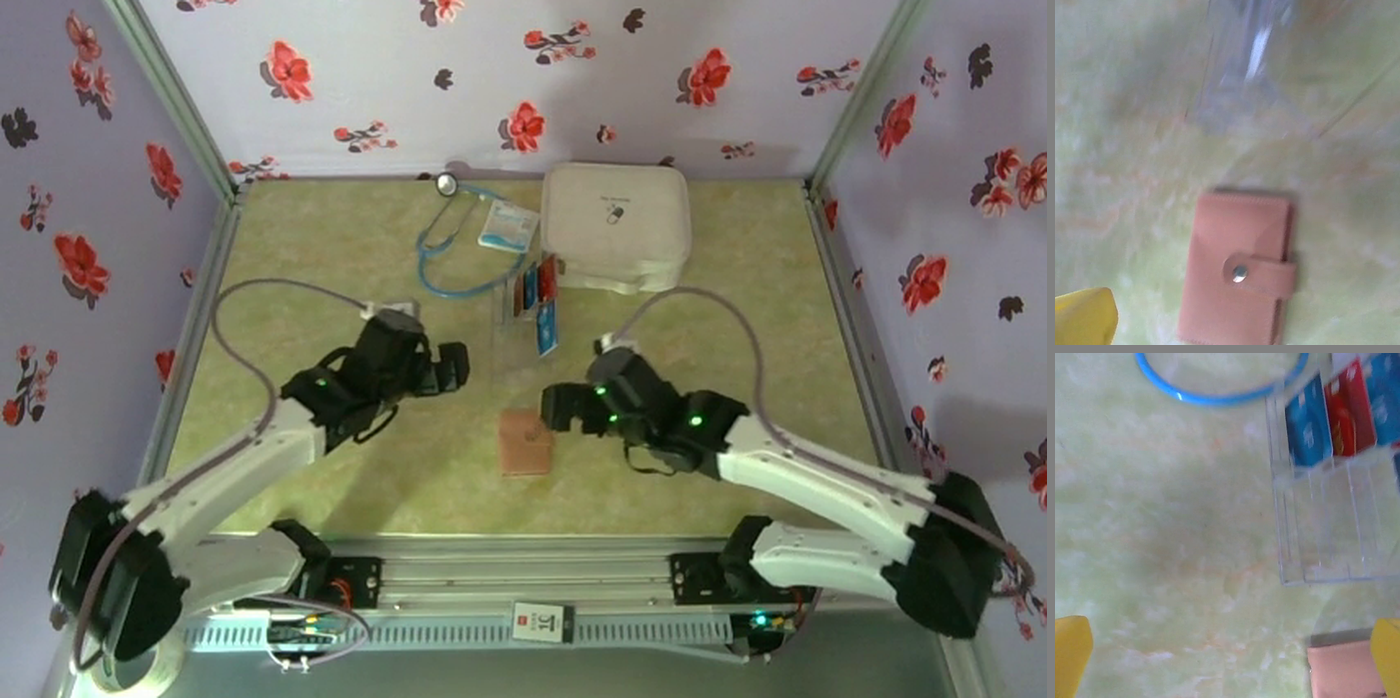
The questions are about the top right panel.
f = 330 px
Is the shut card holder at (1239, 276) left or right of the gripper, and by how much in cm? 2.5 centimetres left.
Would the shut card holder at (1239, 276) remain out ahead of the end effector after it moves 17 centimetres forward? No.
